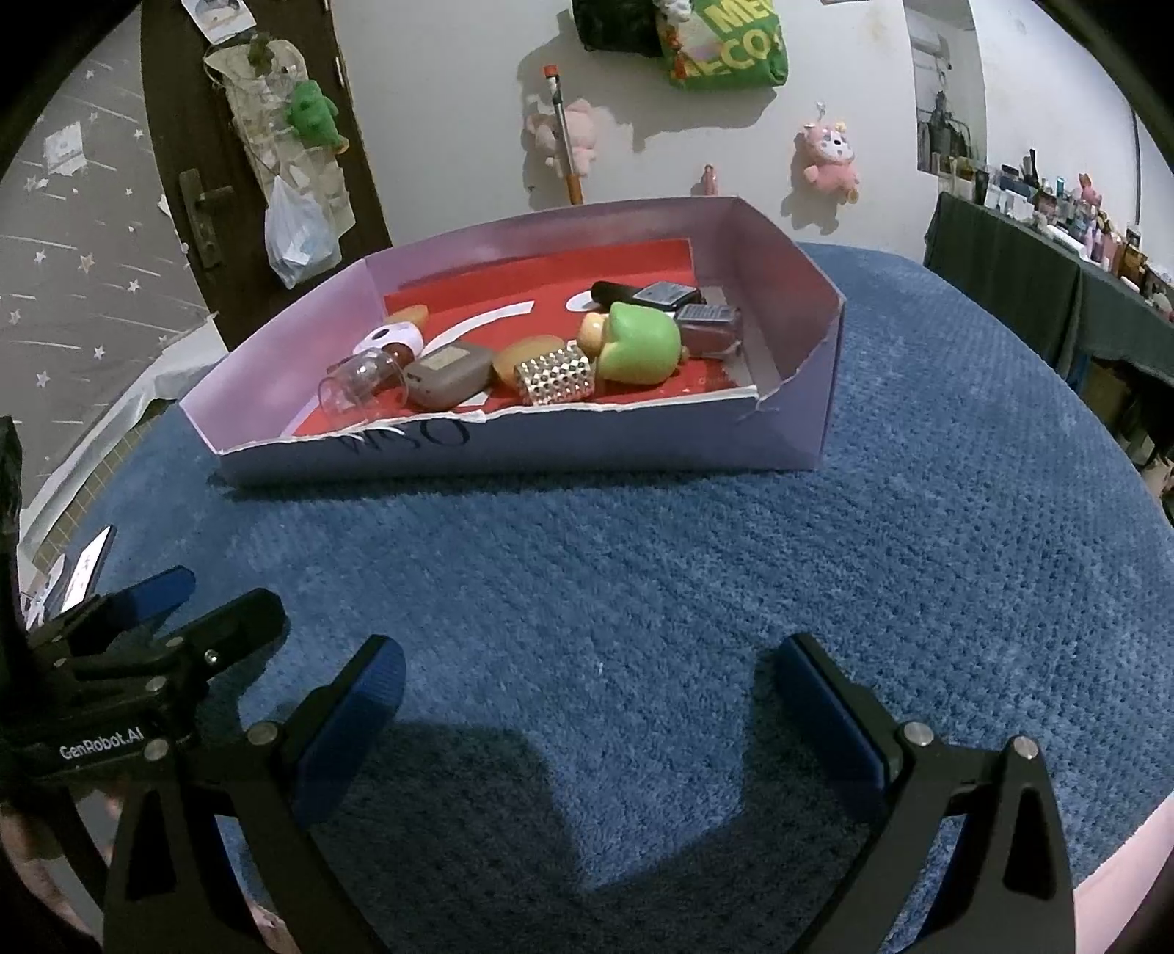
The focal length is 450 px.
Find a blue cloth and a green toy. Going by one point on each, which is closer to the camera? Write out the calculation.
Blue cloth: at (593, 770), depth ≈ 9.9 cm
Green toy: at (633, 346), depth ≈ 18.4 cm
Comparison: 9.9 < 18.4
Closer to the camera: blue cloth
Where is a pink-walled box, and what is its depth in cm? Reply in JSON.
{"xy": [246, 409], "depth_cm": 22.0}
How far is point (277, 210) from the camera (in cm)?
70.4
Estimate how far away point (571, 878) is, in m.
0.080
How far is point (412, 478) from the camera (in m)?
0.188
